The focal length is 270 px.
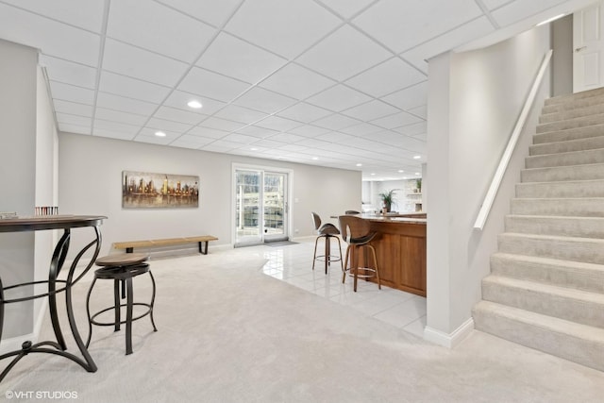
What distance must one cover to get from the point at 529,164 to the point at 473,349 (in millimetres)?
2684

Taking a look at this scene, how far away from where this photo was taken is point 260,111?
12.5 ft

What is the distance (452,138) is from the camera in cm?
223

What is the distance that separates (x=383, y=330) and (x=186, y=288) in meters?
2.65

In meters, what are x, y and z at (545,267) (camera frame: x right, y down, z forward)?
(2.17, 0.59, 2.43)

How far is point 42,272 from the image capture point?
2.69 m

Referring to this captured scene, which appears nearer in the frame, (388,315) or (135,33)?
(135,33)

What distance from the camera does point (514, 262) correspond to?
2.62 metres

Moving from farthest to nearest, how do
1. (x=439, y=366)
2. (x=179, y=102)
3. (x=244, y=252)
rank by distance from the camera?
(x=244, y=252) → (x=179, y=102) → (x=439, y=366)

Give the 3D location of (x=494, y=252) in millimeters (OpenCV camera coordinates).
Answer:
(1985, 527, 2820)

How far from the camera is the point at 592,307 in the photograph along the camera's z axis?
2.05 m

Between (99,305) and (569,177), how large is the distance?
5.54 meters

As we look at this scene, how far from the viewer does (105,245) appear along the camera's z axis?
527 cm

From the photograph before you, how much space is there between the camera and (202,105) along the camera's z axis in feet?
11.6

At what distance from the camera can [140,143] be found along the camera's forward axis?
18.5 feet

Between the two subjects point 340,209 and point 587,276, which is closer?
point 587,276

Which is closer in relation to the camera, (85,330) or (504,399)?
(504,399)

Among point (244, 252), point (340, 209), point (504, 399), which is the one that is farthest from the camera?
point (340, 209)

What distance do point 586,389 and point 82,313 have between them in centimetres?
424

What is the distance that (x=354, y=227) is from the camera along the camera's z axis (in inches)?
141

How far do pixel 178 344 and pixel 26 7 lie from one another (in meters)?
2.64

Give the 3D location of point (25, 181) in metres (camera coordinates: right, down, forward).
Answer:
(-2.26, -0.16, 2.23)

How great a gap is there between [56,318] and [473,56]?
13.4ft
